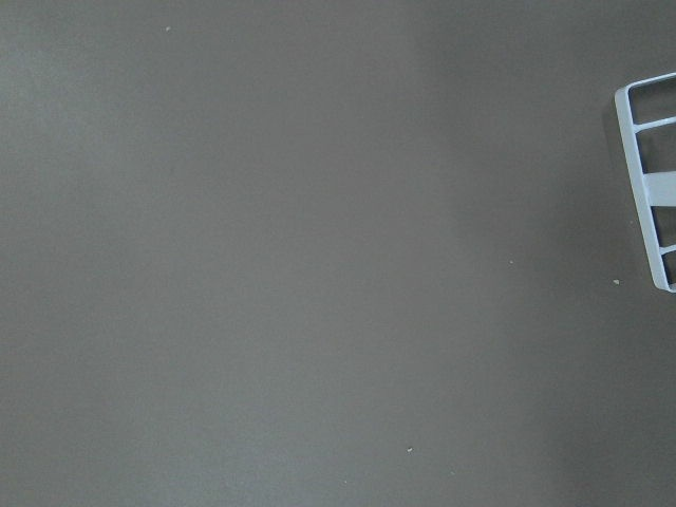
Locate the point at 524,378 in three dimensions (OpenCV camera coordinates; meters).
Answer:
(0.125, 0.082, 0.330)

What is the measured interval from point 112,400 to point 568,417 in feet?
1.04

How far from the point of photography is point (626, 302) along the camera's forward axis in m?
0.32

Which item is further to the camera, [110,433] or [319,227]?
[110,433]

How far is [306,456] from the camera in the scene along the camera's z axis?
347 millimetres

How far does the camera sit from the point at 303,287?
0.33m

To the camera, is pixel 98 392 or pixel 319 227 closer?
pixel 319 227

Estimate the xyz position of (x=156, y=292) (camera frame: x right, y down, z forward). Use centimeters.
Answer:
(-12.6, 2.5, 34.2)

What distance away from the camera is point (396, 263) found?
1.077 feet

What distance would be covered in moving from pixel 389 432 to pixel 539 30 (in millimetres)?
281

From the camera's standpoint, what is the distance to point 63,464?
36.0cm

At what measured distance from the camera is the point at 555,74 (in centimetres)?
30.9

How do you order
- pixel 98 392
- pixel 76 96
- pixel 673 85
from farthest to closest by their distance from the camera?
pixel 98 392, pixel 76 96, pixel 673 85

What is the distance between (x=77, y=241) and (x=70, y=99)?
0.10 meters

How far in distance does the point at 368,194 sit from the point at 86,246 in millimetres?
199

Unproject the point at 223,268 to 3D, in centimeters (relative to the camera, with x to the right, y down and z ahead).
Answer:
(-7.9, 0.8, 33.7)

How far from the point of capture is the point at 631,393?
326 mm

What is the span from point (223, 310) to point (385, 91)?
0.18 meters

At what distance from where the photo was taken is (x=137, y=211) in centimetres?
33.7

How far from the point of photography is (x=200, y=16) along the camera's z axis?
32.0 centimetres

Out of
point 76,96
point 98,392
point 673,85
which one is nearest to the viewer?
point 673,85

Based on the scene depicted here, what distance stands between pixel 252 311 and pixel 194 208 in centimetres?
8.0
